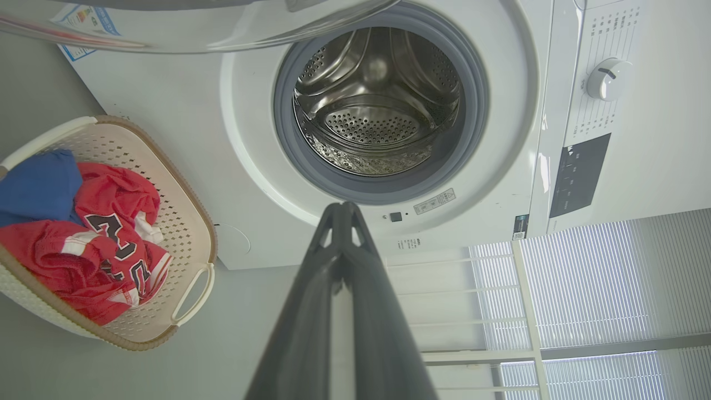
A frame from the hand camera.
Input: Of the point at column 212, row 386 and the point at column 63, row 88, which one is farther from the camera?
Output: point at column 212, row 386
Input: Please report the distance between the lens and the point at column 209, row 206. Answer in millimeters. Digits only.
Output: 579
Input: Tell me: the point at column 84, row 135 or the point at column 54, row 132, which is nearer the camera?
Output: point at column 54, row 132
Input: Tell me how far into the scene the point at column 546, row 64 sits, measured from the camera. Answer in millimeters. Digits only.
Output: 364
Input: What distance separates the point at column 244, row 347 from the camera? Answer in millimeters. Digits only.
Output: 760
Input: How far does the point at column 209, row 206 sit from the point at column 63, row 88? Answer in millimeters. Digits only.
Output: 309
